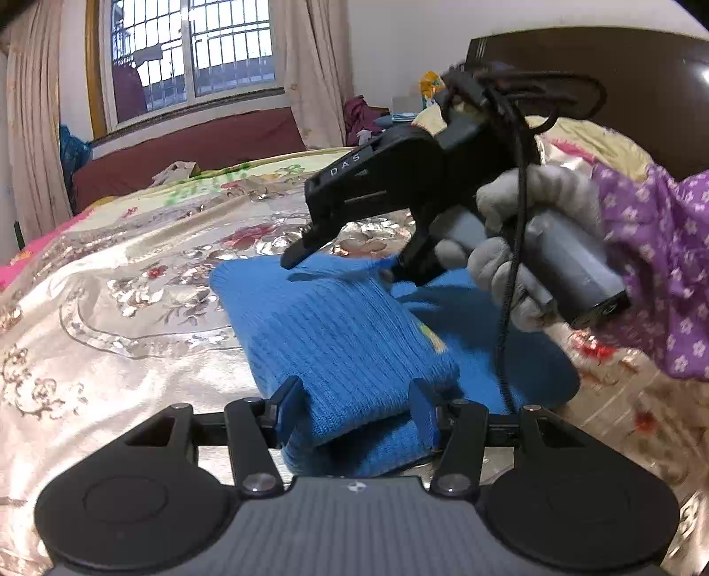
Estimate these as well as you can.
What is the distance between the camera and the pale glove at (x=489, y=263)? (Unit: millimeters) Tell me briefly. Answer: About 158 mm from the camera.
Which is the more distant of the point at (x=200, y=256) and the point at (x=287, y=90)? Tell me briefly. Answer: That would be the point at (x=287, y=90).
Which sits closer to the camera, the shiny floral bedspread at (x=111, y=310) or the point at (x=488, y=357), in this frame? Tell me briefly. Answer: I'd say the point at (x=488, y=357).
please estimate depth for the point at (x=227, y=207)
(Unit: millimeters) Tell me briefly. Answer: 625 mm from the camera.
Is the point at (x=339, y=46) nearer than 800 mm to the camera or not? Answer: no
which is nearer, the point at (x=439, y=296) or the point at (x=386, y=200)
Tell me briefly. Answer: The point at (x=386, y=200) is closer.
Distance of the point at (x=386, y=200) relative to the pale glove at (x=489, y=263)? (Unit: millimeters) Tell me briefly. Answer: I'd say 73 mm.
